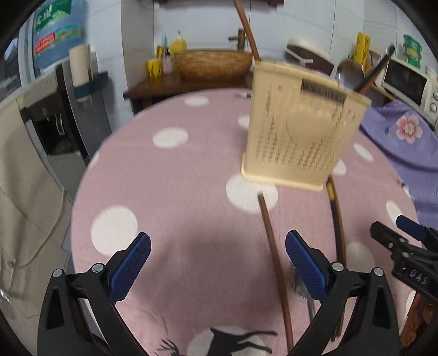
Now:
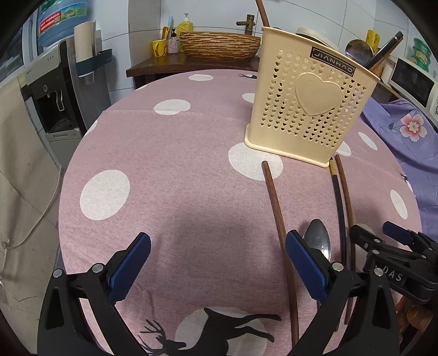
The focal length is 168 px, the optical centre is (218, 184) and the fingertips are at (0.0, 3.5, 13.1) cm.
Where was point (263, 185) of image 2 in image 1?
[259, 217]
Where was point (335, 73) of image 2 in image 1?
[325, 103]
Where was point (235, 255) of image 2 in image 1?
[234, 282]
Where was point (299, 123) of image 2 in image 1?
[291, 152]
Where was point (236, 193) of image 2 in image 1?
[234, 227]
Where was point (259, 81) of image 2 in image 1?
[252, 114]
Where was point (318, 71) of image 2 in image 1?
[309, 102]
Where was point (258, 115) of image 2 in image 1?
[252, 149]
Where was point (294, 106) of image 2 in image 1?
[286, 137]
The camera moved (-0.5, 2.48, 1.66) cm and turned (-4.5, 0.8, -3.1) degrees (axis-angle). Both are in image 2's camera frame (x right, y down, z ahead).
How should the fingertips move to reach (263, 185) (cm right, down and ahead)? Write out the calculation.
In image 1: (259, 217)
Lens distortion: too large to triangulate
Estimated depth ≈ 18.3 cm
Right of the camera = (x − centre x) × depth ÷ focal length = (263 − 218) × 18.3 ÷ 168 = 4.9 cm
Down from the camera = (y − centre y) × depth ÷ focal length = (185 − 184) × 18.3 ÷ 168 = 0.1 cm
Offset = (right, down, depth) − fingertips = (4.9, 0.1, 18.3) − (0.0, 3.5, 13.1) = (4.9, -3.4, 5.2) cm
Is that point where the fingertips would close? no
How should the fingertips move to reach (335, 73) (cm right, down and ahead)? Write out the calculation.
In image 1: (325, 103)
Lens distortion: too large to triangulate
Estimated depth ≈ 11.1 cm
Right of the camera ≈ 11.8 cm
Down from the camera ≈ -11.2 cm
Offset = (right, down, depth) − fingertips = (11.8, -11.2, 11.1) − (0.0, 3.5, 13.1) = (11.8, -14.7, -2.0) cm
Is that point where the fingertips would close? no
